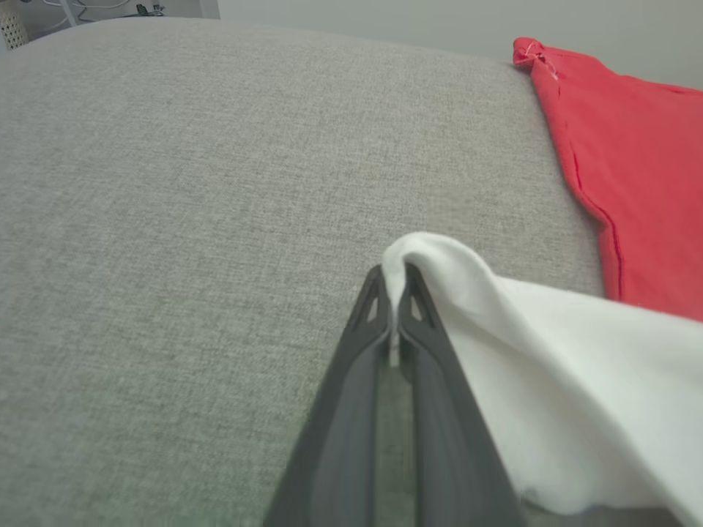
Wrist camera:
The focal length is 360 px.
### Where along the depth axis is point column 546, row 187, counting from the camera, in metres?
approximately 0.163 metres

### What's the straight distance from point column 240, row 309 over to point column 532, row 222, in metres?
approximately 0.122 metres

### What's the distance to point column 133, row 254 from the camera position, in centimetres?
approximately 13.4 centimetres

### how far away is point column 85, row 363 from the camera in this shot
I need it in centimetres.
approximately 11.1 centimetres

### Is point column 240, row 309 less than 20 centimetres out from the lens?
yes

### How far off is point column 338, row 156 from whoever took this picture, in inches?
approximately 6.7 inches

